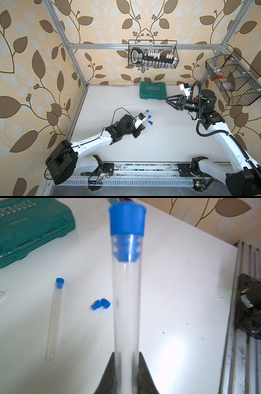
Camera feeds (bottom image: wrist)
**Question:** In this image, which is closer: the spot at pixel <224, 330> or the spot at pixel <141, 376>?
**Answer:** spot at pixel <141, 376>

**Question:** What's farther from the viewpoint: the spot at pixel <189, 343> or the spot at pixel <198, 272>?
**Answer:** spot at pixel <198, 272>

**Question:** How much greater is the camera distance to the spot at pixel <242, 209> than to the spot at pixel <104, 333>, in cm? Roughly is fine. Digits only.
**Answer:** 20

**Question:** Camera-to-spot at pixel <32, 328> range, in cm? Roughly is fine. Digits only.
**Answer:** 21

**Question:** Measure the straight-line distance from the spot at pixel <32, 328> to the spot at pixel <224, 330>. Measure in cm. Roughly is fine. Digits only.
**Answer:** 42

**Question:** how far is the spot at pixel <198, 272> from the spot at pixel <189, 343> in real life
Measure in cm. Roughly is fine. Digits only.
**Answer:** 21

**Question:** Not the pixel distance, the real one: how far is the spot at pixel <141, 376> from the spot at pixel <242, 209>, in cm? Roughly is fine. Digits only.
**Answer:** 65

